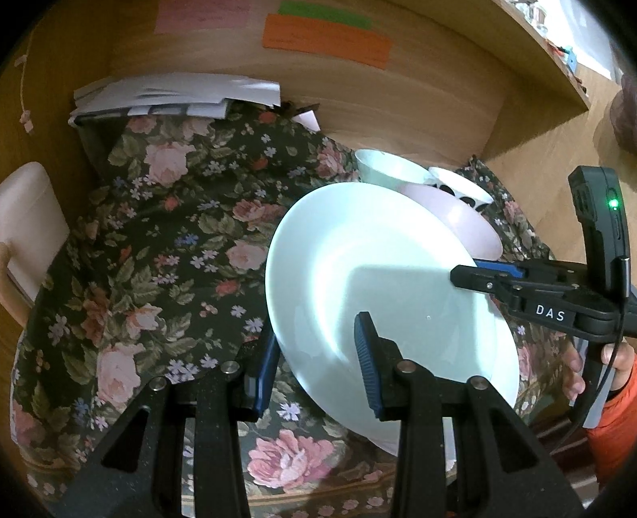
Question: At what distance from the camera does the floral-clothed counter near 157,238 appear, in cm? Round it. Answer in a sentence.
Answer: It's roughly 22 centimetres from the lens.

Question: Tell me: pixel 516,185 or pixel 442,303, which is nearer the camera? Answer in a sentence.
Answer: The nearer one is pixel 442,303.

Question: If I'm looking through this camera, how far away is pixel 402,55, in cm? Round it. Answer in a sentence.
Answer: The depth is 30 centimetres.

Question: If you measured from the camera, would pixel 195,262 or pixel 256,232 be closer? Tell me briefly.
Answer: Pixel 195,262, it seems.

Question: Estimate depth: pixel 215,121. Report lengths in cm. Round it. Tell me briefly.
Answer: Approximately 23 centimetres.

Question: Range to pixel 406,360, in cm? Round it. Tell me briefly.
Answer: 8 centimetres from the camera.

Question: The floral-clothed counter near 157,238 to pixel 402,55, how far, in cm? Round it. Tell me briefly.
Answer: Around 46 centimetres.

